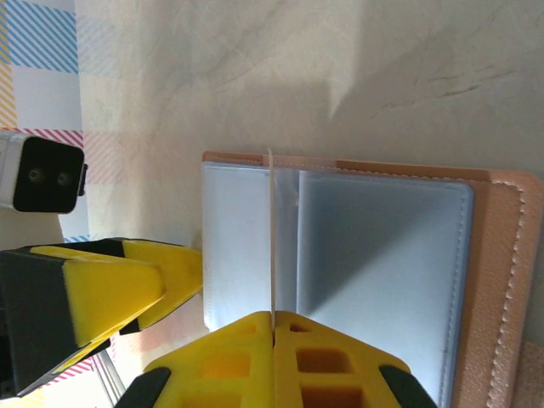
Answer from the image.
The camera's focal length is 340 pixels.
> How much larger is the depth of the point at [239, 280] than that of the point at [429, 80] (cm)?
The gap is 6.9 centimetres.
> What's the range from the camera to the point at [388, 342] (cm)?
11.0 centimetres from the camera.
> From the camera's point of view, is the point at [490, 243] or the point at [63, 359] farther away?
The point at [63, 359] is further.
> Tell me the distance from the camera to the point at [406, 172]. (Unit: cm)
It's about 10.3 centimetres away.
> What's the camera depth reading for the point at [89, 257] (cm)?
I'd say 14.7 centimetres.
> Could you tell me how far apart the point at [89, 257] and the point at [490, 243] really are (cm)?
roughly 15.0 centimetres
